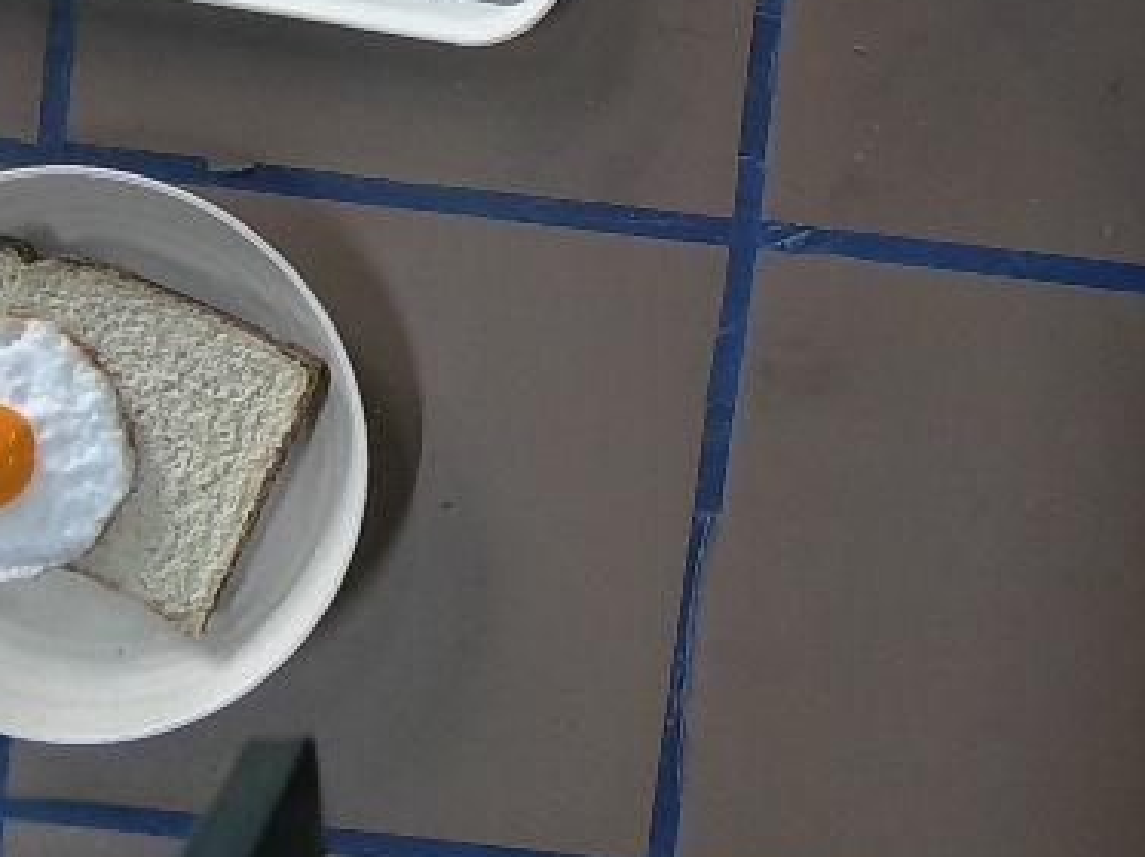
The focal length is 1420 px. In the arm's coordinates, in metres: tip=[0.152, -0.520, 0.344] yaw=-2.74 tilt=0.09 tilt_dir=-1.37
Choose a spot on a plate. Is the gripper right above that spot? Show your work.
Plate: at (53, 659)
Going straight down, the gripper lands at: (660, 390)
Offset right in the image ~ -0.220 m
Offset up in the image ~ -0.090 m
Image right, in the arm's axes = (cos(yaw), sin(yaw)) = (cos(-2.74), sin(-2.74)) = (-0.920, -0.391)
Image up, in the arm's axes = (-sin(yaw), cos(yaw)) = (0.391, -0.920)
Move = offset right * image right + offset up * image up = -0.220 * (-0.920, -0.391) + (-0.090) * (0.391, -0.920) = (0.167, 0.169) m
Goal = tip + move = (0.152, -0.520) + (0.167, 0.169) = (0.319, -0.351) m
Distance to move = sqrt(0.167**2 + 0.169**2) = 0.238 m
Lined up (within 0.02 m)? 0.238 >= 0.02, so no
